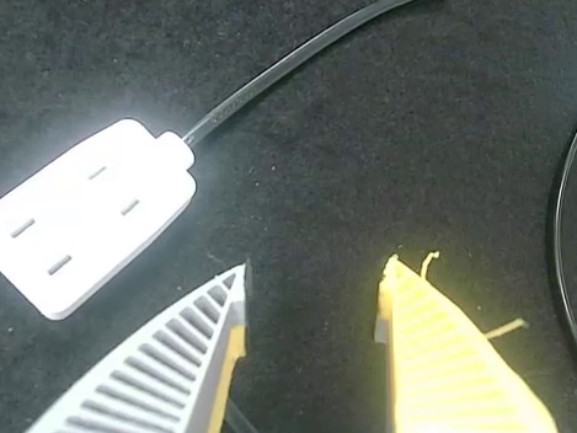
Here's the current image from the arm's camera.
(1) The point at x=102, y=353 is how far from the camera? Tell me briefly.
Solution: 144 mm, roughly.
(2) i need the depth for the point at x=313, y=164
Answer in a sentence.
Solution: That's 178 mm.
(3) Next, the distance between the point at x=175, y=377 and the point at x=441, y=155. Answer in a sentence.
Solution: I'd say 133 mm.
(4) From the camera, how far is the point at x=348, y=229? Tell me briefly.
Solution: 178 mm, roughly.
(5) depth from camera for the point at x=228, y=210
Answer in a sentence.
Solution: The depth is 164 mm.
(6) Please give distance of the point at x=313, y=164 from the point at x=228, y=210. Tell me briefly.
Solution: Roughly 33 mm in a straight line.
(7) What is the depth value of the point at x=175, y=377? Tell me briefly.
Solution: About 96 mm.
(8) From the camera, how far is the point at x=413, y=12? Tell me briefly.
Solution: Roughly 202 mm from the viewpoint.
